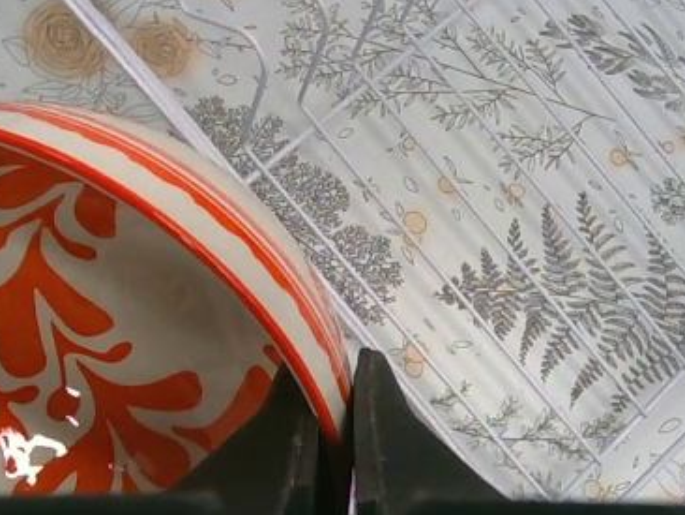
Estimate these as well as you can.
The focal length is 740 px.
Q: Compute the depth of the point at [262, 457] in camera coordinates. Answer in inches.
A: The point at [262, 457] appears at a camera distance of 3.5 inches.
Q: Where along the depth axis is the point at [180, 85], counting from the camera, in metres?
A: The estimated depth of the point at [180, 85] from the camera is 0.338 metres.
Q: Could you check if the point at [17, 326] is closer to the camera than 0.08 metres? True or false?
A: False.
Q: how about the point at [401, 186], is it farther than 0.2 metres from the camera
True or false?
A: True.
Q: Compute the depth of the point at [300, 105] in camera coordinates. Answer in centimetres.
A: The point at [300, 105] is at a depth of 34.3 centimetres.
